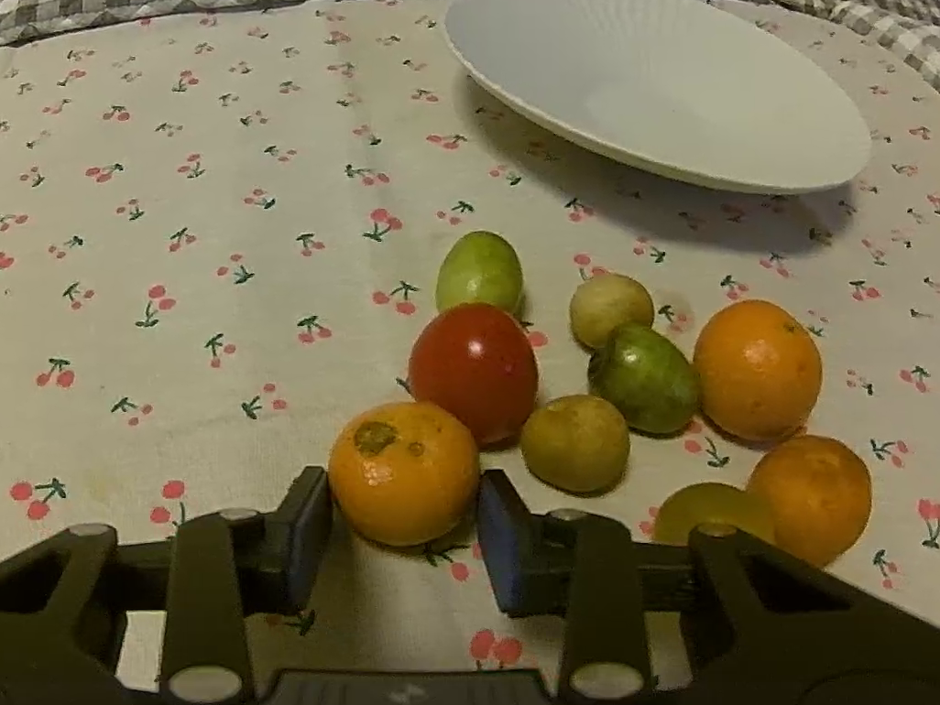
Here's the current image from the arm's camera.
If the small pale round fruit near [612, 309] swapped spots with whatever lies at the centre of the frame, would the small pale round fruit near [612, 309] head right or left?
left

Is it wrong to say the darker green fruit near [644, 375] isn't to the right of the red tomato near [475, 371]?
yes

